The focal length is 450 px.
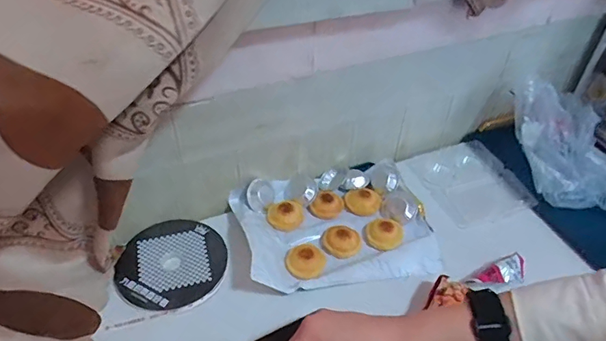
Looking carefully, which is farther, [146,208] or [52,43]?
[146,208]

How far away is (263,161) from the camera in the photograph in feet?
2.748

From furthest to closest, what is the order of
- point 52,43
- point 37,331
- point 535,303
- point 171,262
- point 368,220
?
point 368,220 → point 171,262 → point 37,331 → point 52,43 → point 535,303

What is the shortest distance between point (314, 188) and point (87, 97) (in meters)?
0.489

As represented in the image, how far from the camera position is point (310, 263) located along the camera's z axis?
74.9cm

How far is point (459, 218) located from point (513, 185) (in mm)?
145

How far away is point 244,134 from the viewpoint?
0.783m

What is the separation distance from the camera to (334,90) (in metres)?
0.820

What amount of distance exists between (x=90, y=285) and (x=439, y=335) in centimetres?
57.5

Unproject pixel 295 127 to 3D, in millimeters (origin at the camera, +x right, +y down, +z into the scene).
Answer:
(-14, -78, 829)

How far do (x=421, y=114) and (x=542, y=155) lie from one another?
24.5cm

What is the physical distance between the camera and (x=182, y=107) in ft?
2.287

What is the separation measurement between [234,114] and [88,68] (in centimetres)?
28.9

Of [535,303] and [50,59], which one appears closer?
[535,303]

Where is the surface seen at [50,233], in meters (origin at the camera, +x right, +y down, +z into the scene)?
(-0.394, 0.098, 0.710)

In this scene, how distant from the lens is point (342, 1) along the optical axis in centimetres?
66.4

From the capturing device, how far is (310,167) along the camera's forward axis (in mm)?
891

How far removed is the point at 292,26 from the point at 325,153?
30.1 cm

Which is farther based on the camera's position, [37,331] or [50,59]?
[37,331]

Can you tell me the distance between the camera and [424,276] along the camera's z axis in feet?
2.517

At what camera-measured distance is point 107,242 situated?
0.755 m

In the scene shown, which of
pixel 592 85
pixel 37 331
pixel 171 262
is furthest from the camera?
pixel 592 85

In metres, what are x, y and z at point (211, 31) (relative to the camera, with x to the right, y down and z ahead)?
(-0.125, -0.189, 0.616)
